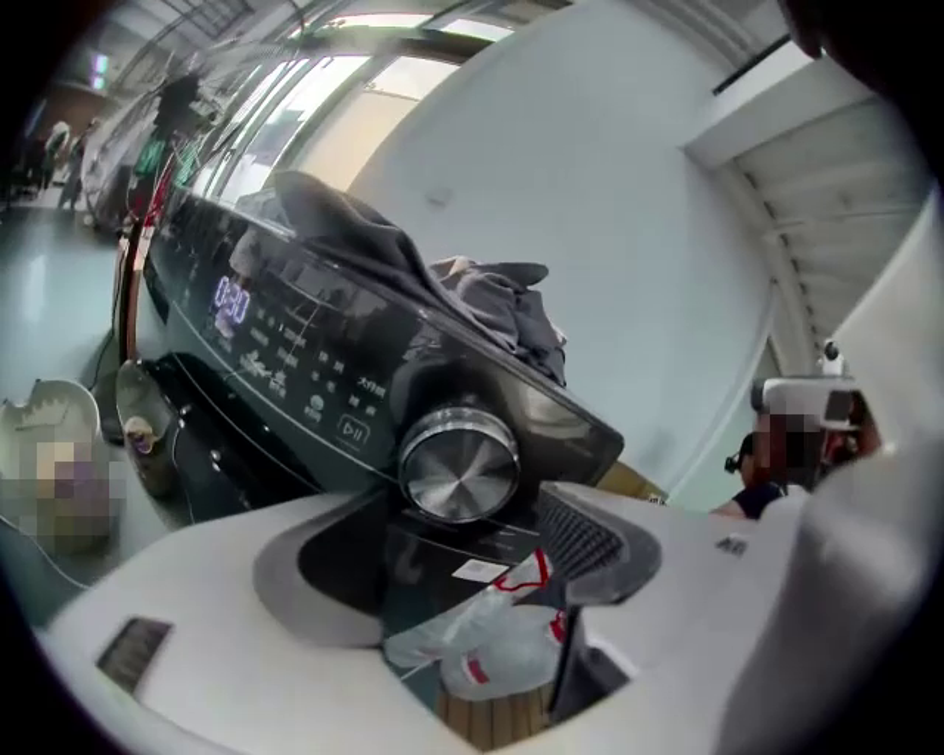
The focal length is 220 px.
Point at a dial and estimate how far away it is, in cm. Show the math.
Position in the image: (460, 465)
Edge pixels: (398, 465), (519, 465)
Apparent size = 519 − 398 = 121 px
Physical size ≈ 6.0 cm
Depth = focal length × physical size ÷ apparent size = 220 × 6.0 ÷ 121 = 10.9 cm
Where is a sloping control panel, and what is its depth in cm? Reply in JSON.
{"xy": [280, 347], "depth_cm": 10.4}
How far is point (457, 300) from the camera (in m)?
0.257
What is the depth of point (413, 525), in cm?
13.2
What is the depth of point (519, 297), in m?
0.271
